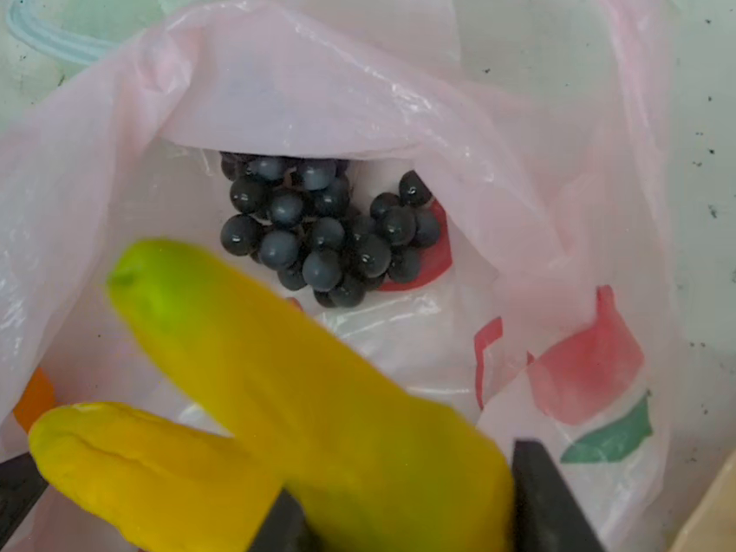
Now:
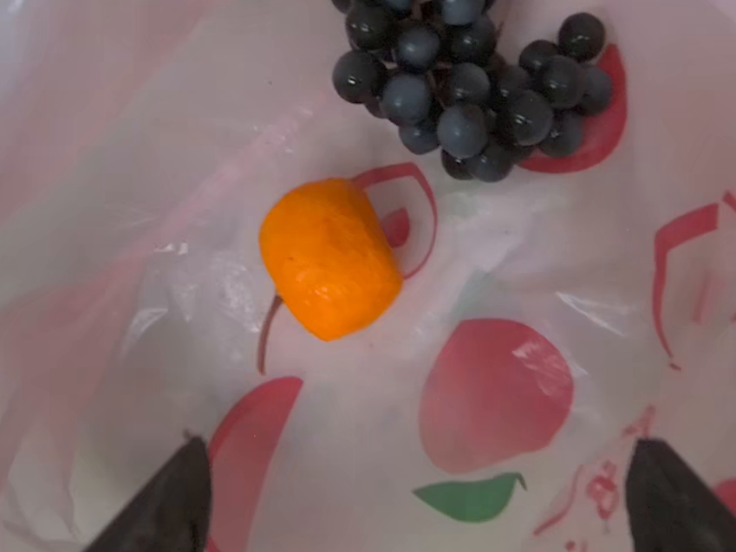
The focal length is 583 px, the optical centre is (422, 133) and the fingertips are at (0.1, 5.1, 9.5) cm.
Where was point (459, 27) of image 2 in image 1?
[318, 190]
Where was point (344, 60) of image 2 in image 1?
[229, 222]
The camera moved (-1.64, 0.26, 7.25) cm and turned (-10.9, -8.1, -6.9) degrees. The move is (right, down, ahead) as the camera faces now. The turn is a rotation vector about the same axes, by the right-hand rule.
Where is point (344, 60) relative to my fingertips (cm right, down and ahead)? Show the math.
Same point in image 1: (229, 222)
Lens distortion: small, but non-square pixels can throw off triangulation
Estimated depth: about 20.4 cm
Right of the camera: about -2.7 cm
Down from the camera: about -2.4 cm
From the fingertips = (right, down, depth) - fingertips = (-2.7, -2.4, 20.4) - (0.1, 5.1, 9.5) = (-2.8, -7.5, 10.9) cm
Between the fingers? no
